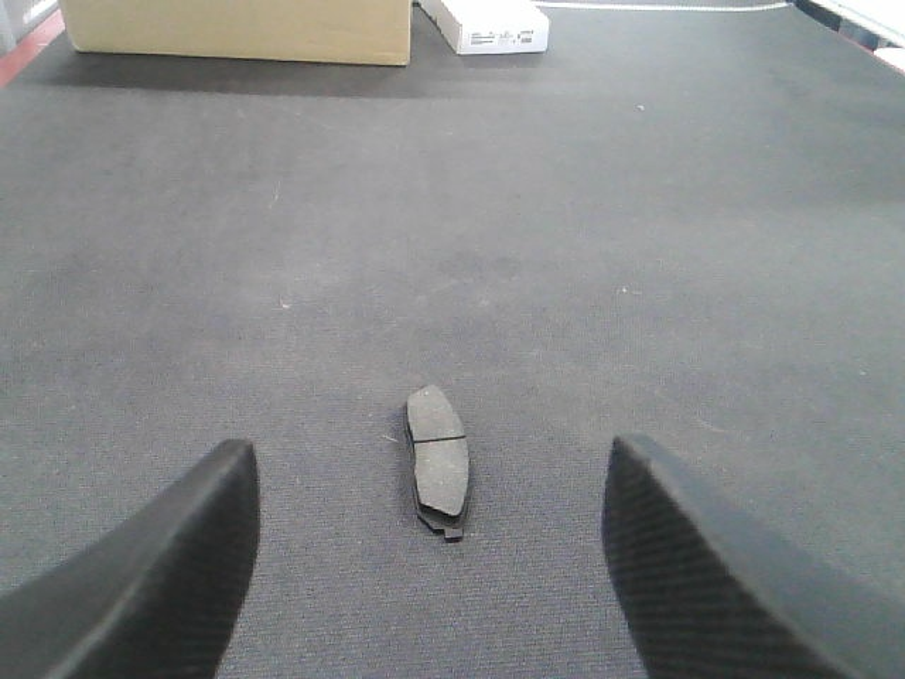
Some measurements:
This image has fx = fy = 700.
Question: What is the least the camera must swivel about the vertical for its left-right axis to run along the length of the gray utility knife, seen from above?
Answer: ~83°.

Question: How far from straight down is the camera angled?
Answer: ~50°.

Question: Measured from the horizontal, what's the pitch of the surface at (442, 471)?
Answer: ~2°.

